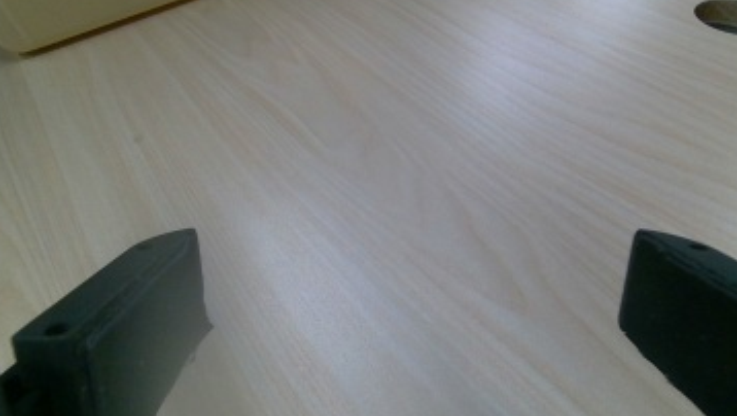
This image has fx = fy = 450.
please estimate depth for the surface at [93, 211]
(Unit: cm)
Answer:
22.0 cm
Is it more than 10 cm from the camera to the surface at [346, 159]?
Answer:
Yes
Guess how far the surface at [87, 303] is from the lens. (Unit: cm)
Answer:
6.5 cm
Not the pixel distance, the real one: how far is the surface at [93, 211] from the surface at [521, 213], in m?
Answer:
0.206 m
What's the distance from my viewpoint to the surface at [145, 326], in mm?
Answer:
71 mm
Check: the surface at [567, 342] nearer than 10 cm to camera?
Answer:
No
